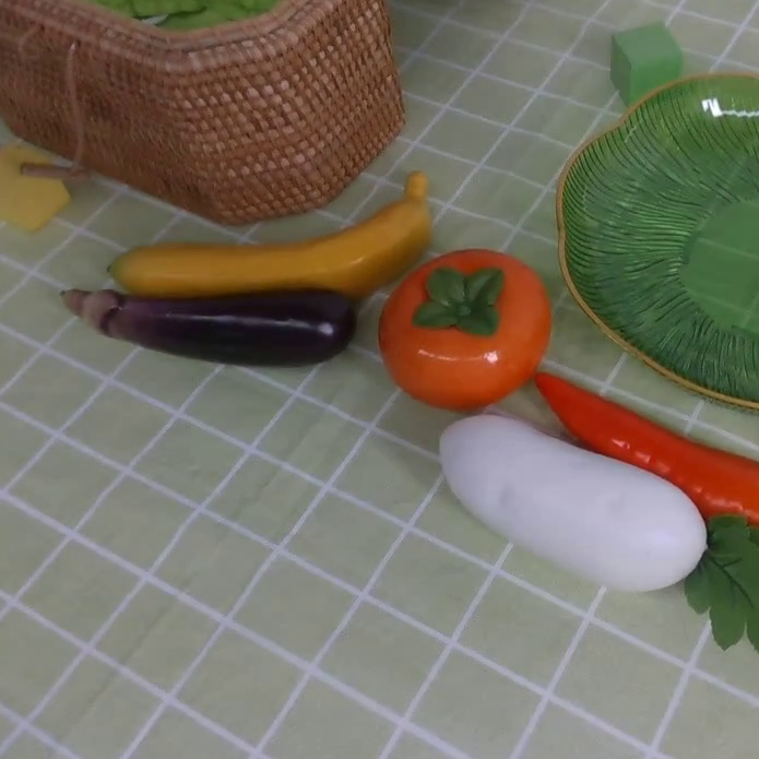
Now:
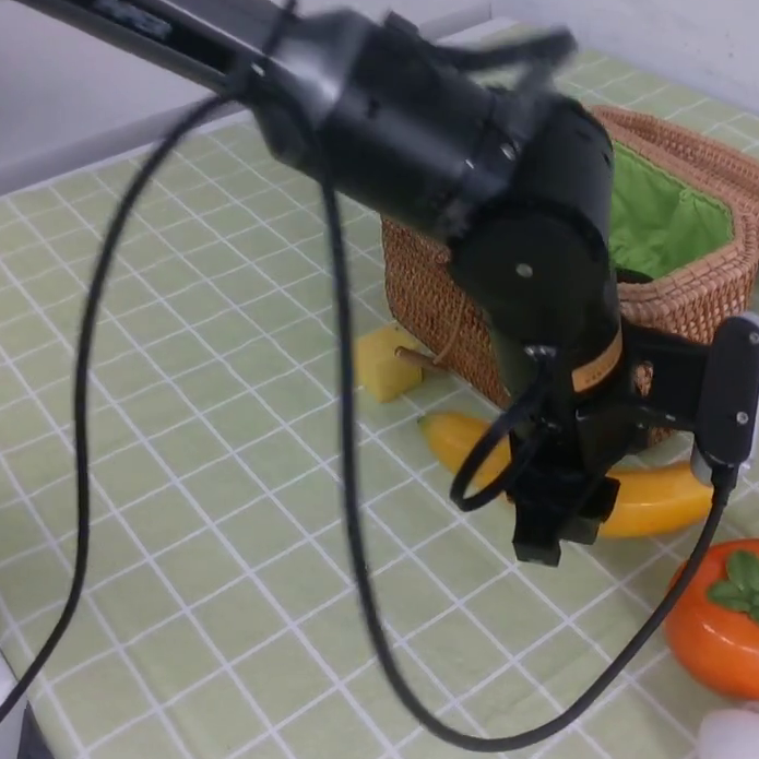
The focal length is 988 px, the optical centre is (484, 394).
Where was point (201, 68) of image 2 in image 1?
moved
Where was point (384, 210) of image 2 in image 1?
moved
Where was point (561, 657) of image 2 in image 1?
[298, 430]
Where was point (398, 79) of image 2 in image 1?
moved
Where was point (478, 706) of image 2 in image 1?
[225, 503]
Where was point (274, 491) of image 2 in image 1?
out of view
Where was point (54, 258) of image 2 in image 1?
out of view
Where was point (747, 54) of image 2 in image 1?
out of view
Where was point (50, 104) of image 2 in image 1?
out of view
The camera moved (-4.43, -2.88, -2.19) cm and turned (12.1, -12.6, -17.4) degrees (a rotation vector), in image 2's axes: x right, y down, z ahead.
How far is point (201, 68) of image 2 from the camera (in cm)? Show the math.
Same point in image 1: it moved, so can't triangulate
Depth ≈ 33.3 cm
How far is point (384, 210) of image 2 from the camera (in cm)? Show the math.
Same point in image 1: it moved, so can't triangulate
Depth ≈ 36.1 cm
